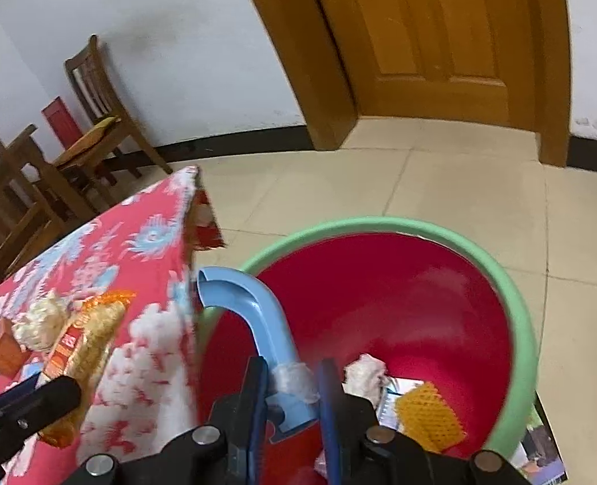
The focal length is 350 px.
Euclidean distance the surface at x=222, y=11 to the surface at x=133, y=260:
47in
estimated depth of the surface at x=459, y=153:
45in
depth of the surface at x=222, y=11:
44in
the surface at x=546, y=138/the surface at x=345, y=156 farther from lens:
the surface at x=345, y=156
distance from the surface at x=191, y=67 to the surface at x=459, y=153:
46in
